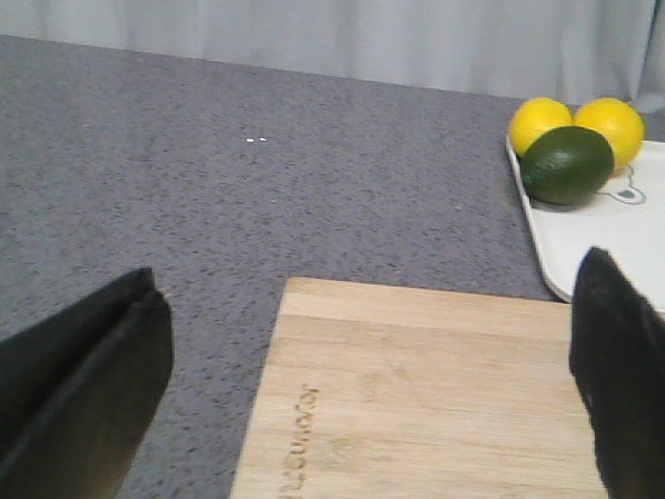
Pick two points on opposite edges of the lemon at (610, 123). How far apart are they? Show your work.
True span: about 6.6 cm
Edge pixels: (592, 102), (637, 153)
Apparent span = sqrt((637 - 592)^2 + (153 - 102)^2) = 68 px
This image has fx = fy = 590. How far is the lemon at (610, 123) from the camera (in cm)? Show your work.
Distance = focal length * true span / apparent span = 590 * 6.6 / 68 = 57.3 cm
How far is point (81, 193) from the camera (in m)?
0.462
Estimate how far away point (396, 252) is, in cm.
44.2
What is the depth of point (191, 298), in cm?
38.1
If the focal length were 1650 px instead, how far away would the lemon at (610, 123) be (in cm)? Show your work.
Distance = focal length * true span / apparent span = 1650 * 6.6 / 68 = 160.1 cm
